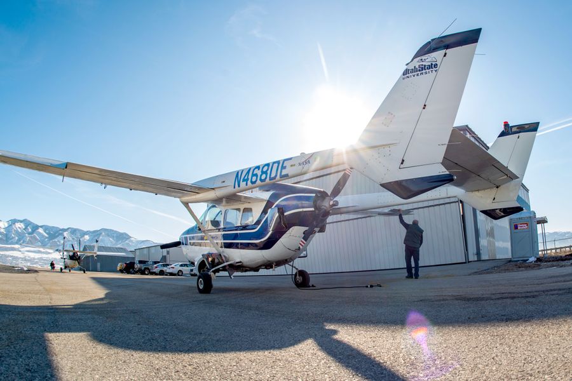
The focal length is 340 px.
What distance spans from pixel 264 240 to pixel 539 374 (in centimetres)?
742

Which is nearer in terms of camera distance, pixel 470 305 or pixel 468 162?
pixel 470 305

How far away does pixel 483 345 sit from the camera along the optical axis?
2.77 meters

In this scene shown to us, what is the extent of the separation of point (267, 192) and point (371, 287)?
3758 millimetres

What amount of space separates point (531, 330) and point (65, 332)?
15.8 ft

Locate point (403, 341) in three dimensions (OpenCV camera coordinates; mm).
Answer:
(1084, 1388, 3086)

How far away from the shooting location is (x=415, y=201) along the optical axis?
1159 centimetres

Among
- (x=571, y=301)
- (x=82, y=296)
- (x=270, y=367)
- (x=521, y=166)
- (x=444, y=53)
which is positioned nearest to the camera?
(x=270, y=367)

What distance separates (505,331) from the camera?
3127 millimetres

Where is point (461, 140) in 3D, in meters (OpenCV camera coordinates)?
(4.42, -1.25, 8.43)

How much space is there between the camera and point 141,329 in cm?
406

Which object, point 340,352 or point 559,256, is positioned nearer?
point 340,352

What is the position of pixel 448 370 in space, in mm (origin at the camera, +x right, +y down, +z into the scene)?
(1084, 1203, 2240)

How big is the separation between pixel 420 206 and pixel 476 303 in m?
16.7

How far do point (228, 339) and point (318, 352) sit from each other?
1.07 meters

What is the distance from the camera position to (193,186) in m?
9.26

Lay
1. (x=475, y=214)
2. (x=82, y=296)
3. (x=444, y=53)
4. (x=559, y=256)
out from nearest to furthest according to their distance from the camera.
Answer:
1. (x=444, y=53)
2. (x=82, y=296)
3. (x=559, y=256)
4. (x=475, y=214)

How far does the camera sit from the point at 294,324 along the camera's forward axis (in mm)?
4184

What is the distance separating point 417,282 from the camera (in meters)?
9.36

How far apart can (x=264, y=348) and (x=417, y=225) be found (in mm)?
9543

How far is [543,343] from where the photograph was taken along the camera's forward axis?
262cm

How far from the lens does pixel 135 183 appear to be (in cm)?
866

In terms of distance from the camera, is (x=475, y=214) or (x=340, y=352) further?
(x=475, y=214)
